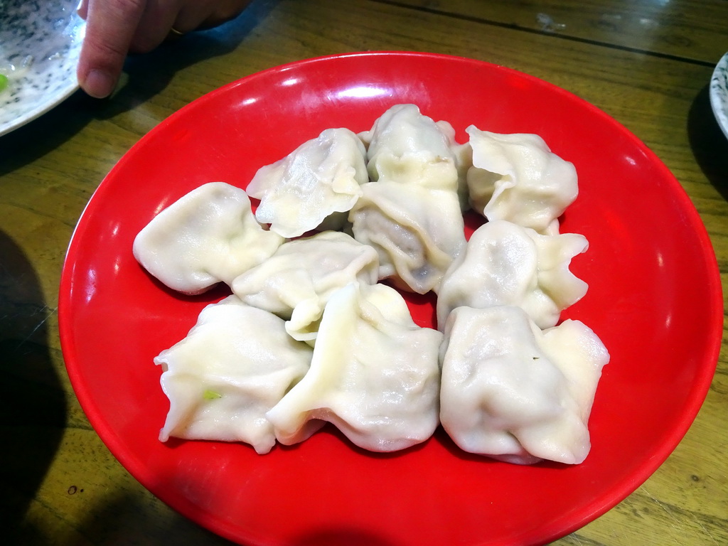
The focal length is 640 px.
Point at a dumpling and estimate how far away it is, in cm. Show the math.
Position in the image: (366, 375)
Endpoints: (292, 443), (405, 302)
Size in the image = sqrt((405 - 292)**2 + (443 - 302)**2) = 181 px
Real size ~ 6.0 cm
Depth = focal length * real size / size in the image = 640 * 6.0 / 181 = 21.2 cm
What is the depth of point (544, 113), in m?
0.29
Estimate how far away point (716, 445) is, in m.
0.22
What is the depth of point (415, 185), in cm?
25.3
